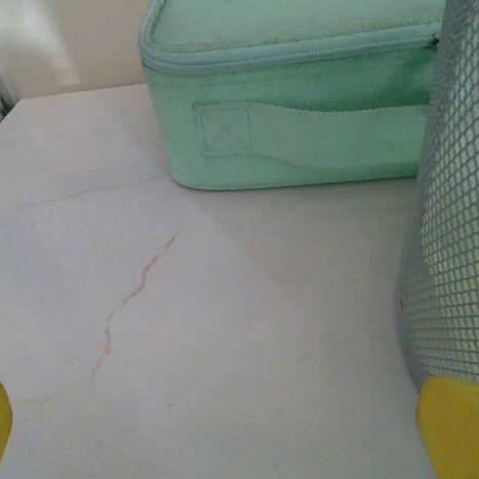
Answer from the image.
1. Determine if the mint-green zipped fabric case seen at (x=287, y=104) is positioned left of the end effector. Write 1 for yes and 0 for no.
0
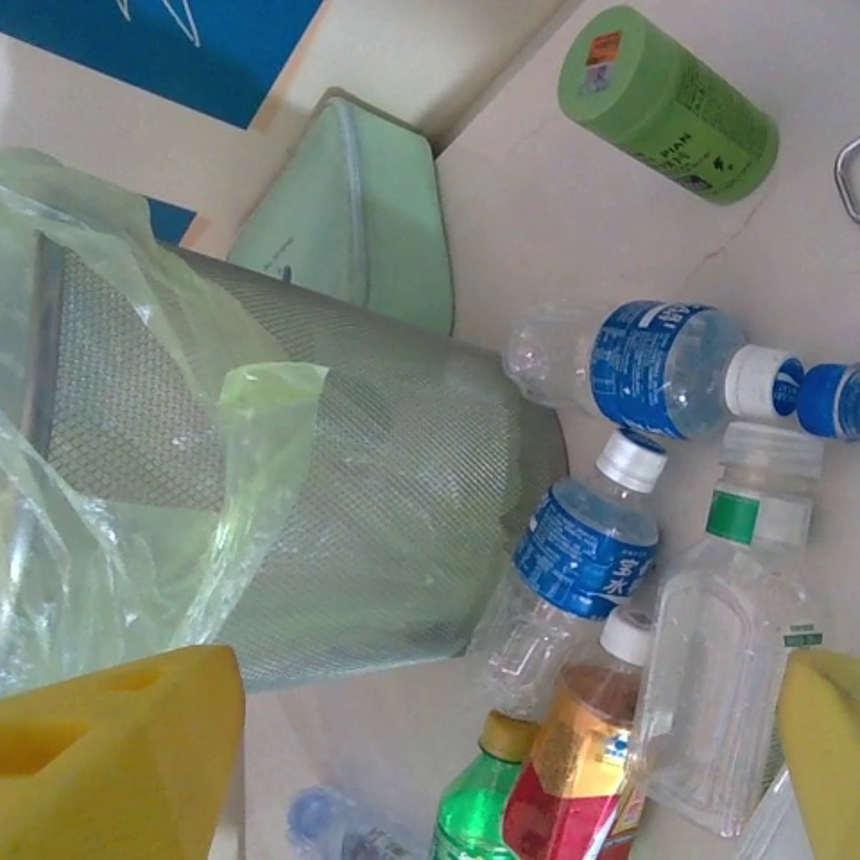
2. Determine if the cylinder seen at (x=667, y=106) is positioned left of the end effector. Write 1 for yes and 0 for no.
0
